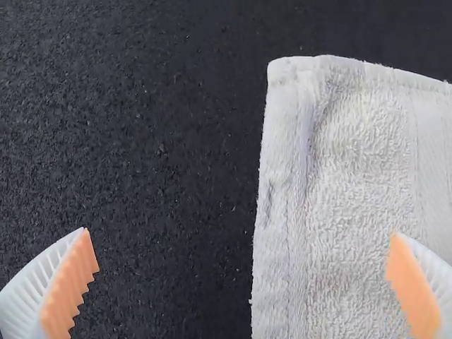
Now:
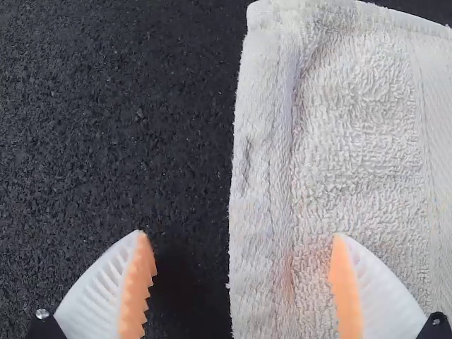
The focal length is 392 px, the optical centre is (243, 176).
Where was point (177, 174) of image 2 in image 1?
[187, 201]
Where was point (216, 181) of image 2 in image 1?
[217, 210]
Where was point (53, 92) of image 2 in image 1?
[89, 122]
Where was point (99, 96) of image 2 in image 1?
[128, 130]
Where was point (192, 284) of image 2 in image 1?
[190, 294]
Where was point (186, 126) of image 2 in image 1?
[198, 162]
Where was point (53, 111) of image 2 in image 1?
[87, 138]
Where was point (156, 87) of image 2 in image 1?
[177, 126]
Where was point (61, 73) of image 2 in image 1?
[97, 105]
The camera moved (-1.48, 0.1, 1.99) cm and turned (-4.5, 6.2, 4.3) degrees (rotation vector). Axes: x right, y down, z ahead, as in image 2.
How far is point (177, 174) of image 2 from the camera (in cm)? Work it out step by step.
Match in image 1: (187, 201)
Lens distortion: small
Corrected for the turn = (187, 201) rotated by (4.5, -6.2, -4.3) degrees = (144, 176)
Shift in x = 144 - 177 = -33 px
Pixels from centre = 144 - 243 = -99 px
Depth = (focal length * move right - pixels from centre * move ahead) / shift = (392 * (-1.48) - (-99) * 1.99) / (-33) = (-580.16 - (-197.01)) / (-33) = -383.15 / (-33) = 11.6 cm
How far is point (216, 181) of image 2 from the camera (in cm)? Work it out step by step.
Match in image 1: (217, 210)
Lens distortion: small
Corrected for the turn = (217, 210) rotated by (4.5, -6.2, -4.3) degrees = (176, 183)
Shift in x = 176 - 216 = -40 px
Pixels from centre = 176 - 243 = -67 px
Depth = (focal length * move right - pixels from centre * move ahead) / shift = (392 * (-1.48) - (-67) * 1.99) / (-40) = (-580.16 - (-133.33)) / (-40) = -446.83 / (-40) = 11.2 cm
